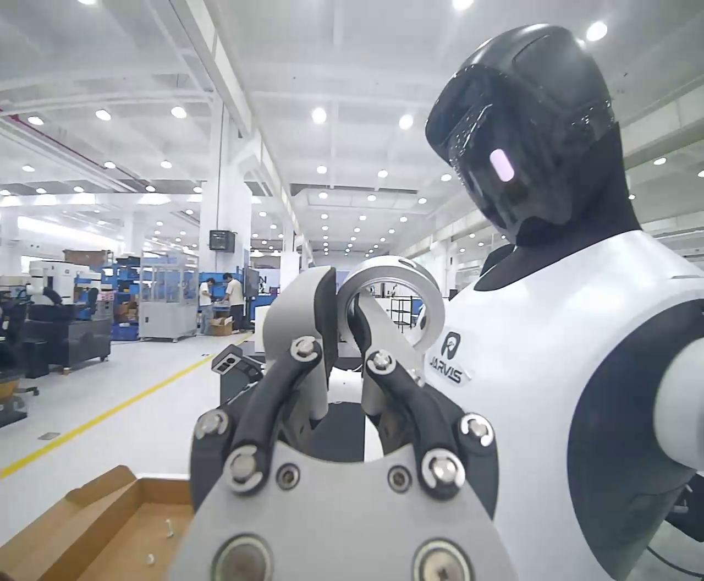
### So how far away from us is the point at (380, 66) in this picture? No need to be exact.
approx. 3.9 m

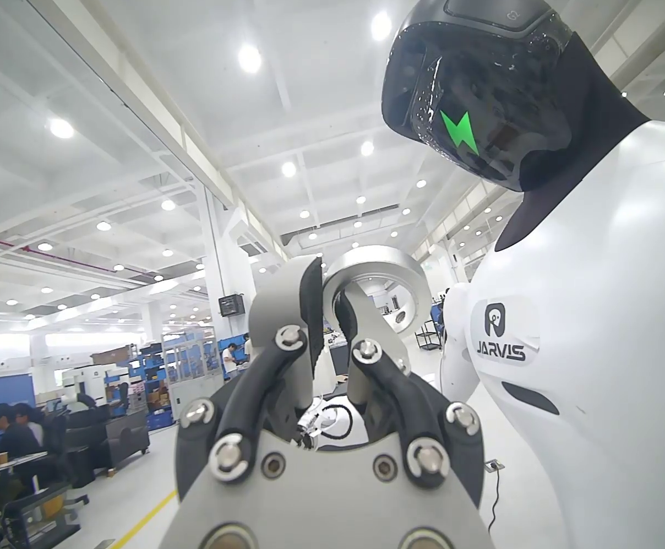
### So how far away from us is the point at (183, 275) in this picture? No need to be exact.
approx. 7.2 m

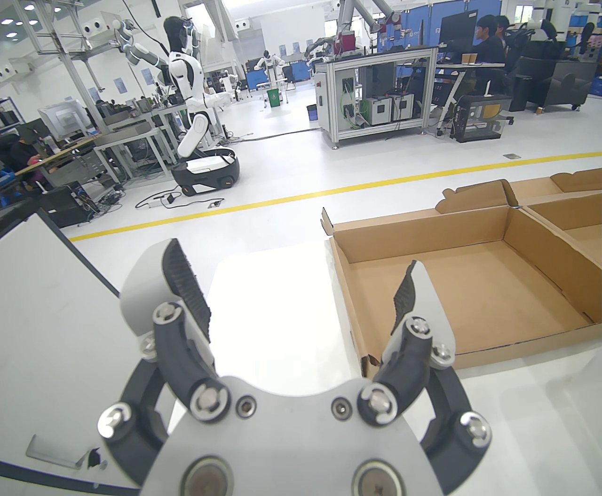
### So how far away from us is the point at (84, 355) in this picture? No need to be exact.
approx. 0.4 m

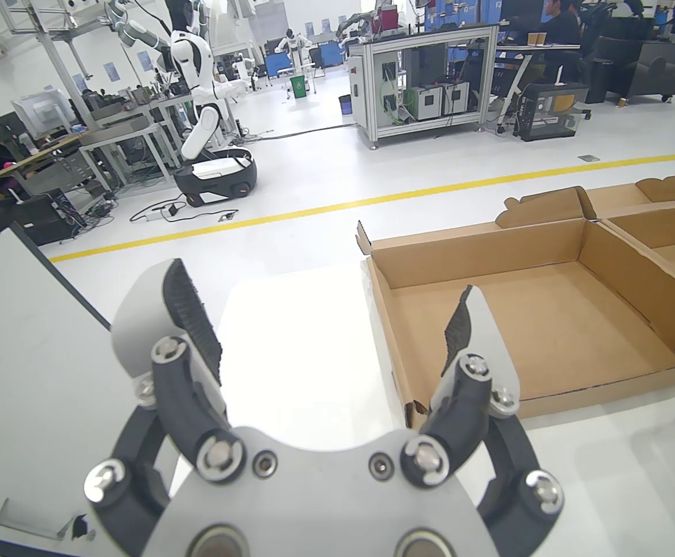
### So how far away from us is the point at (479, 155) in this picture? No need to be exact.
approx. 2.4 m

